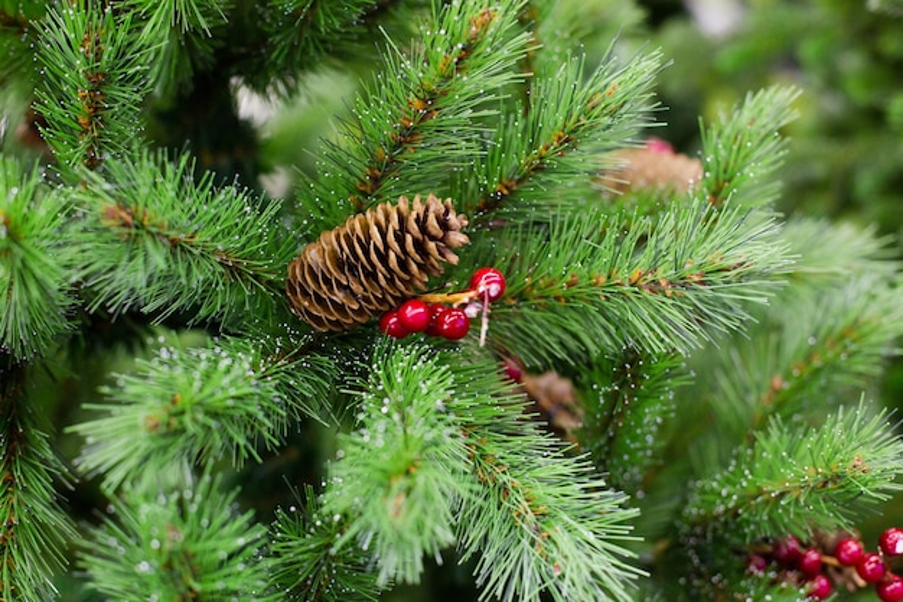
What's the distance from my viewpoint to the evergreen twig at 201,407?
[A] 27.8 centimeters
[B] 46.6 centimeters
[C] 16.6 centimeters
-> B
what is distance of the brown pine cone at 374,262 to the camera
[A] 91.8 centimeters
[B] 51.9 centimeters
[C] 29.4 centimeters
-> B
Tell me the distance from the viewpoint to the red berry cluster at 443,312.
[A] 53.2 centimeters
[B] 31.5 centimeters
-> A
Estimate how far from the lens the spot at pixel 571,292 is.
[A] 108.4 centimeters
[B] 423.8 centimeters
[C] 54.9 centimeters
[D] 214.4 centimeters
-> C
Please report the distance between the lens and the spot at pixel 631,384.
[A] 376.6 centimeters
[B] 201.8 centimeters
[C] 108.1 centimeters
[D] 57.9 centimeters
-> D
